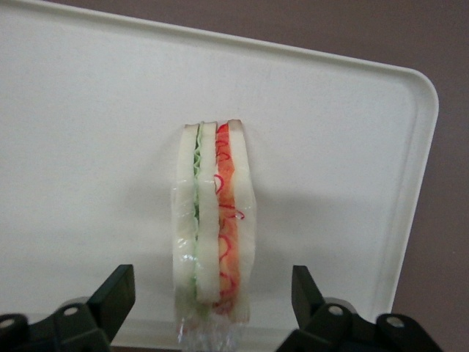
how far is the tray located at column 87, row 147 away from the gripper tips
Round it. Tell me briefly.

6 in in a straight line.

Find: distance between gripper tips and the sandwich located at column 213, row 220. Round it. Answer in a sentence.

The gap is 1 in.

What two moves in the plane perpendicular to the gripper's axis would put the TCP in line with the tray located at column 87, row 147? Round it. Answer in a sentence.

Move 4 in left and 3 in up.

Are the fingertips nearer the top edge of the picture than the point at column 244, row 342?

Yes.

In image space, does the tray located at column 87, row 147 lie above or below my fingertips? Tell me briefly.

In the picture, the tray located at column 87, row 147 is above the fingertips.

